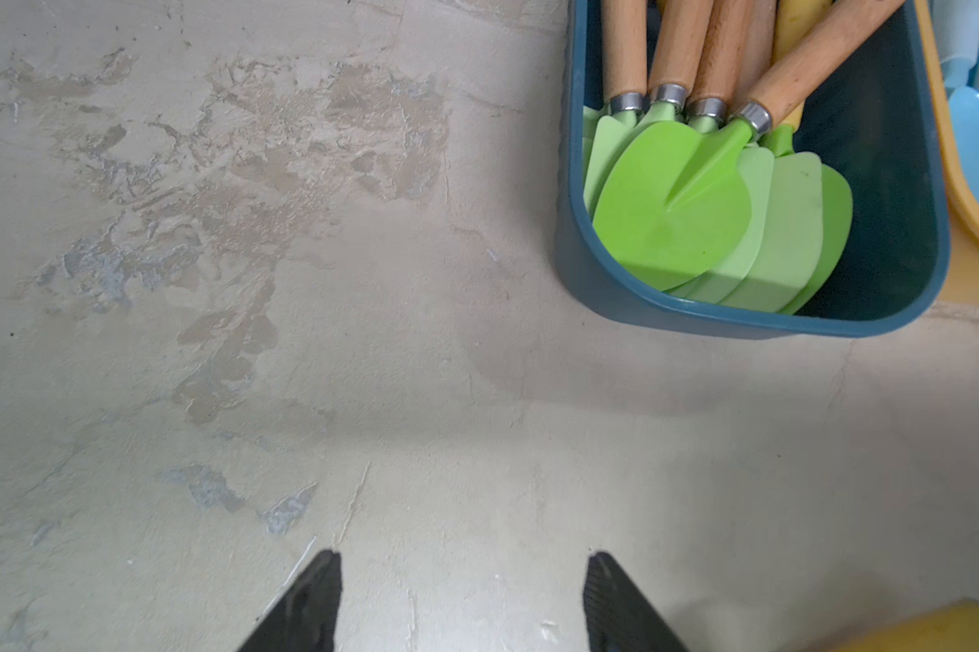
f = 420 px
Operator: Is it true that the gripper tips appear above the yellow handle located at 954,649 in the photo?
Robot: yes
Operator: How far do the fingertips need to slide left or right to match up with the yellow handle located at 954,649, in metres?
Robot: right: 0.20 m
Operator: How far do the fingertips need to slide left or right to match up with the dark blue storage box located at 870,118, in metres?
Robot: right: 0.20 m
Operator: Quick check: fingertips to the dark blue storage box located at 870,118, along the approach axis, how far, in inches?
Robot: 7 in
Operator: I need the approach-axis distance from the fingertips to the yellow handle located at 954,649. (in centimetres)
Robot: 4 cm
